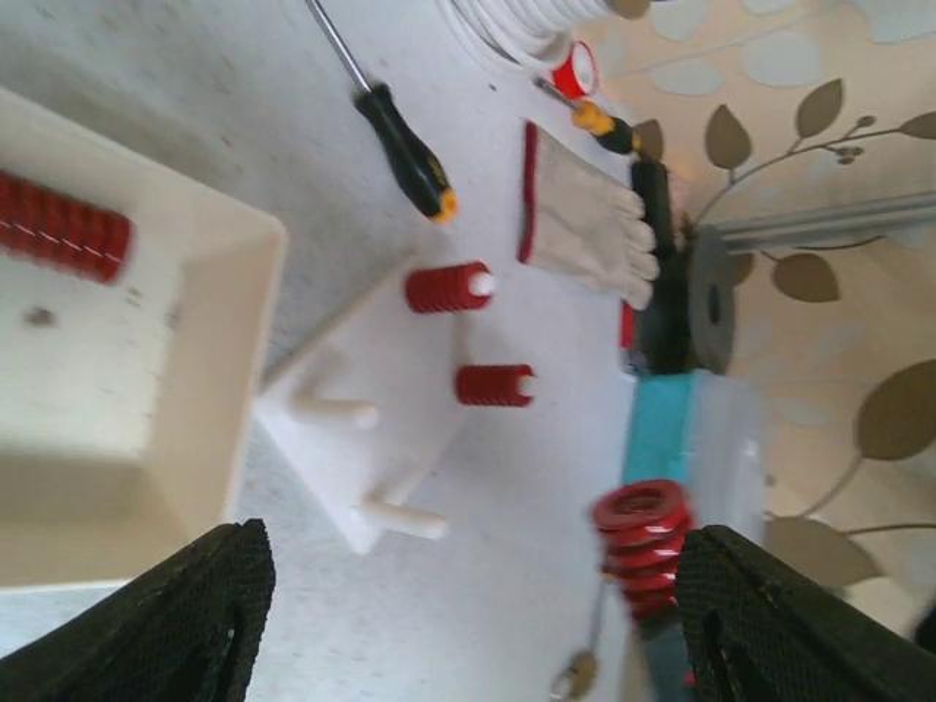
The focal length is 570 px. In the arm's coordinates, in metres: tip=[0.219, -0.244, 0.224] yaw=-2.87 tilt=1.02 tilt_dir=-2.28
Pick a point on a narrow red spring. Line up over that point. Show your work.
Narrow red spring: pixel (76, 237)
Spot straight below the gripper: (49, 460)
Error right in the picture ≈ -0.001 m
Error up in the picture ≈ 0.086 m
Picture right, in the arm's axes = (cos(yaw), sin(yaw)) = (cos(-2.87), sin(-2.87)) = (-0.963, -0.268)
Picture up, in the arm's axes = (-sin(yaw), cos(yaw)) = (0.268, -0.963)
Move = error right × picture right + error up × picture up = -0.001 × (-0.963, -0.268) + 0.086 × (0.268, -0.963) = (0.024, -0.083) m
Target = tip + move = (0.219, -0.244) + (0.024, -0.083) = (0.243, -0.327) m
Length of the move = √(0.024² + (-0.083)²) = 0.086 m
Lined up before the move (within 0.02 m)? 0.086 ≥ 0.02, so no
